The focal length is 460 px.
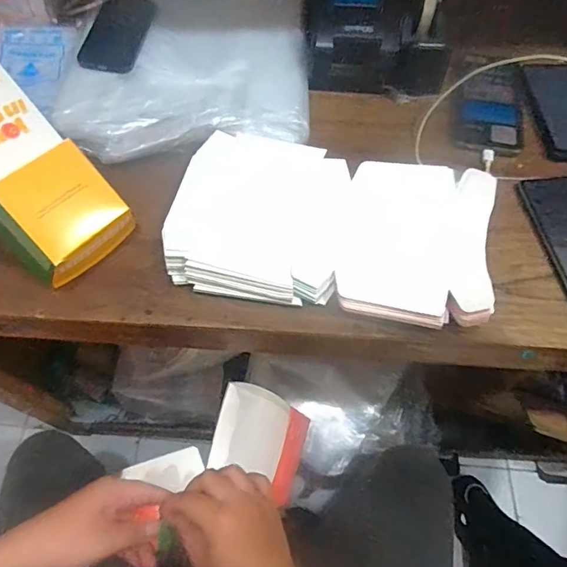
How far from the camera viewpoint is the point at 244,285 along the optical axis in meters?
0.453

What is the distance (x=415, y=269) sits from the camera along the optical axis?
18.16 inches

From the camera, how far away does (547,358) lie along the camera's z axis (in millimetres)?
467

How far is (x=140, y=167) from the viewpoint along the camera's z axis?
51.4 centimetres

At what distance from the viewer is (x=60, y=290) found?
0.454 m

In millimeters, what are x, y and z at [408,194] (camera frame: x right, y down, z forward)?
(133, -97, 499)

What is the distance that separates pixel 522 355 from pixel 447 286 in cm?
10.2

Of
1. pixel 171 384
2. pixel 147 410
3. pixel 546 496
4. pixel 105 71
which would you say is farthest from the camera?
pixel 546 496

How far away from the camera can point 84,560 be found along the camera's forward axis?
36.6cm

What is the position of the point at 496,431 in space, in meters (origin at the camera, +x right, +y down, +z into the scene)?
(0.483, 0.337, 1.110)

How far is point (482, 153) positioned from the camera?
550 mm

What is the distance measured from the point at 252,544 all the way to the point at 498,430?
0.917 metres

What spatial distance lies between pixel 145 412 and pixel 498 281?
766 mm

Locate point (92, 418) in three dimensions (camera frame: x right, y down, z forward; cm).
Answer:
(-39.9, 27.9, 93.5)

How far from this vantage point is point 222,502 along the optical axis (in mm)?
377

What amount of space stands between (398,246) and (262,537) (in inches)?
11.56

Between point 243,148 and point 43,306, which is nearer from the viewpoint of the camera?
point 43,306

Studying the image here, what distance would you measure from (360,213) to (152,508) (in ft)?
1.145

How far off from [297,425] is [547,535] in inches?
33.93

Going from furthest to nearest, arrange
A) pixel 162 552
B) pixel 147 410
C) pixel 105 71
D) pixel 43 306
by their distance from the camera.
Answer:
pixel 147 410
pixel 105 71
pixel 43 306
pixel 162 552

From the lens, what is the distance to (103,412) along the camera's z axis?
94.5 centimetres

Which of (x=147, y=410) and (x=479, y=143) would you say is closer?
(x=479, y=143)

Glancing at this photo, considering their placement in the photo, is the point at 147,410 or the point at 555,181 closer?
the point at 555,181
